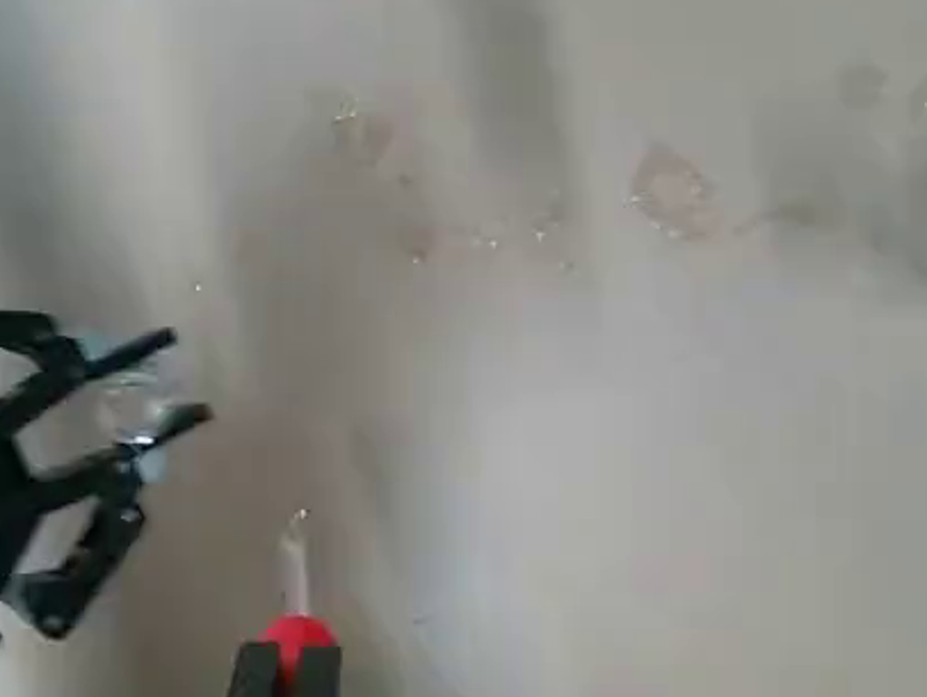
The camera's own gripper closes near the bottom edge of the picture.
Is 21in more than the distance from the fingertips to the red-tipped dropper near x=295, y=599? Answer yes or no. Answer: Yes.
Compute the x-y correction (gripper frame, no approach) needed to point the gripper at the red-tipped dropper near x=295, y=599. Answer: Left by 0.8in and down by 4.5in.
